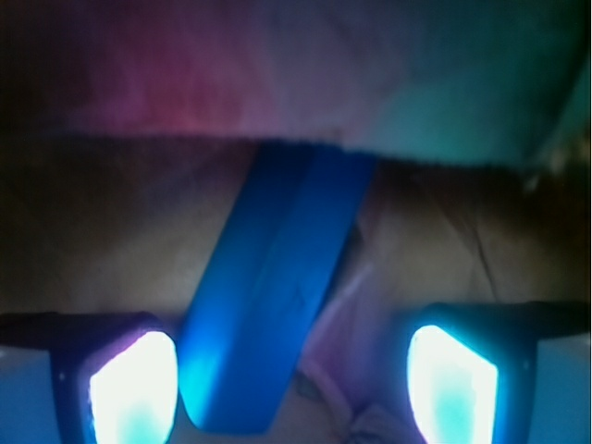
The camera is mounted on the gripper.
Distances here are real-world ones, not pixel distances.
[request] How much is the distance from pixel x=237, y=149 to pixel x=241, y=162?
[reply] 4 millimetres.
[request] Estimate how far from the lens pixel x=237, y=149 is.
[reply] 91 millimetres.
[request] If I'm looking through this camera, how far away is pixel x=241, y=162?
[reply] 91 millimetres.
